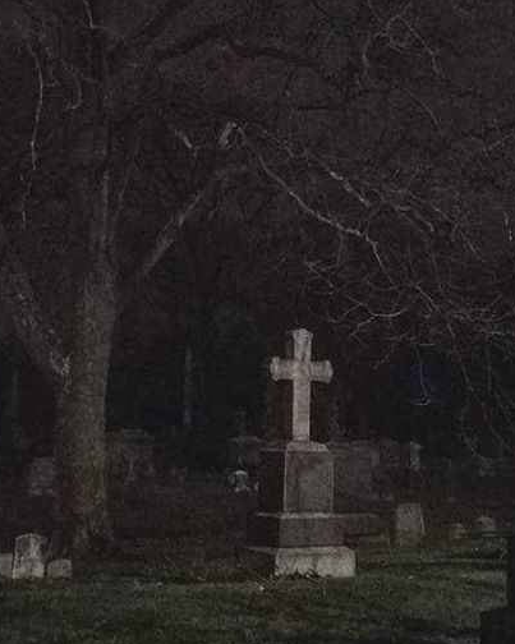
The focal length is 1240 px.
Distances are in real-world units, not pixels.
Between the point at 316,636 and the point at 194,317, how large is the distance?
2731 centimetres

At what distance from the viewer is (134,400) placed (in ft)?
113

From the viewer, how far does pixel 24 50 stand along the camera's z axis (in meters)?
16.3

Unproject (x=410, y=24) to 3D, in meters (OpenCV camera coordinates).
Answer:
(1.83, -3.54, 14.89)

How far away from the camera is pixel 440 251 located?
54.3ft

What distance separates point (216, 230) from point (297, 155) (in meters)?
20.5

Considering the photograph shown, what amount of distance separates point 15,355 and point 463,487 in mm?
13068

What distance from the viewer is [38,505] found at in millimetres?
23301

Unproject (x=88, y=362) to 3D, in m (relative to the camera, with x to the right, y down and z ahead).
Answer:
(-2.14, 0.51, 15.87)

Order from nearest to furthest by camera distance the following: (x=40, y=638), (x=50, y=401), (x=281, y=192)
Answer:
1. (x=40, y=638)
2. (x=281, y=192)
3. (x=50, y=401)

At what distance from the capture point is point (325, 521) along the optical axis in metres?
13.5

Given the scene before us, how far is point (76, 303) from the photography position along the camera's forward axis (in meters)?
15.9

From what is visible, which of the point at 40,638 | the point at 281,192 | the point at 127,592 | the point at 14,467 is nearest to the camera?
the point at 40,638

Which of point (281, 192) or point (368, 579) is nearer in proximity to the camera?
point (368, 579)

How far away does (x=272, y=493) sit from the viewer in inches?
539

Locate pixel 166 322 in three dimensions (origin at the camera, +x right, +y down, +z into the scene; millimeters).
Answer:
(-2631, 22, 36282)

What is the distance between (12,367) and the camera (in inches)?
1368

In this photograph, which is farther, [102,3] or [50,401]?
[50,401]

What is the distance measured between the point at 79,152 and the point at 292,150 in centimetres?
286

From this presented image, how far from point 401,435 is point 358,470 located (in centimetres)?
852

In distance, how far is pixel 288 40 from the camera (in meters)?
16.1

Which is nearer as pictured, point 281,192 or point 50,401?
point 281,192

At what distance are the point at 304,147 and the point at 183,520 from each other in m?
7.67
